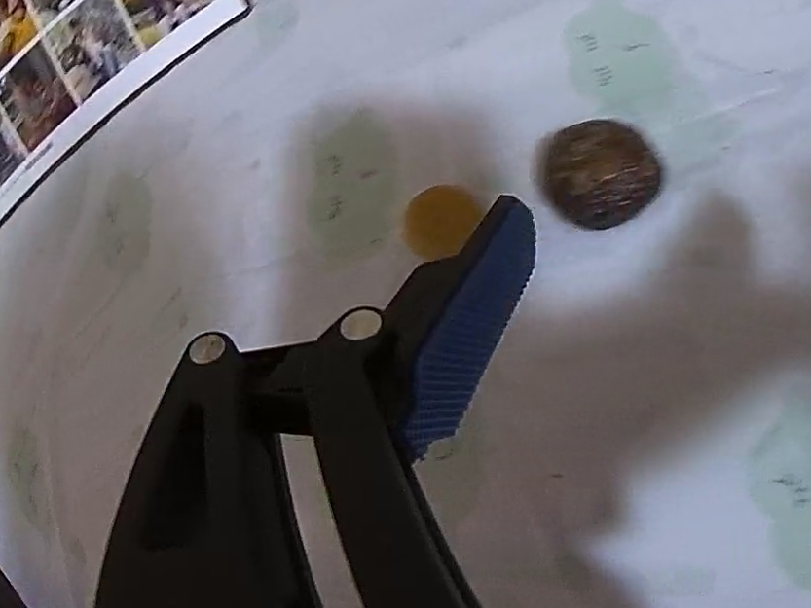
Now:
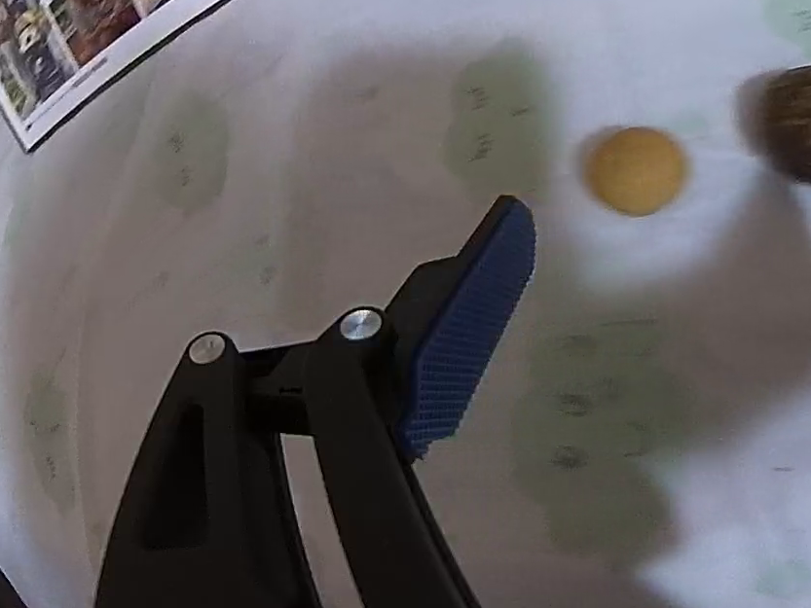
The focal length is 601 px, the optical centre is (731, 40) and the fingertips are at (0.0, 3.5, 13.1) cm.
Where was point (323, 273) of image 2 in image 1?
[225, 322]
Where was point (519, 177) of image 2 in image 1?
[365, 231]
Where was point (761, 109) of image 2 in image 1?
[544, 164]
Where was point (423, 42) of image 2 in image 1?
[296, 117]
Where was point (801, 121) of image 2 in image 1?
[566, 173]
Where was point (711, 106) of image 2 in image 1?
[512, 162]
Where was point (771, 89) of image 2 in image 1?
[553, 146]
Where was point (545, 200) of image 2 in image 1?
[383, 249]
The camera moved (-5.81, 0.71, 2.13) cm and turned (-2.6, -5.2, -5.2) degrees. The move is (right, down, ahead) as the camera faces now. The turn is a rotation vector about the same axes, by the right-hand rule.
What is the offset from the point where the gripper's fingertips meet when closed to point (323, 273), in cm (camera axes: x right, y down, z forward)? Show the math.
Same point in image 1: (225, 322)
Lens distortion: too large to triangulate
Depth by eye ≈ 14.7 cm
Right of the camera ≈ -12.9 cm
Down from the camera ≈ 7.4 cm
From the fingertips = (right, down, depth) − fingertips = (-12.9, 7.4, 14.7) − (0.0, 3.5, 13.1) = (-12.9, 3.9, 1.6) cm
Is that point where the fingertips would close? no
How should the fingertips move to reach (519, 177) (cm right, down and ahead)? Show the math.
Same point in image 1: (365, 231)
Lens distortion: too large to triangulate
Depth by eye ≈ 17.6 cm
Right of the camera ≈ -6.6 cm
Down from the camera ≈ 4.3 cm
From the fingertips = (right, down, depth) − fingertips = (-6.6, 4.3, 17.6) − (0.0, 3.5, 13.1) = (-6.6, 0.8, 4.5) cm
Is that point where the fingertips would close? no
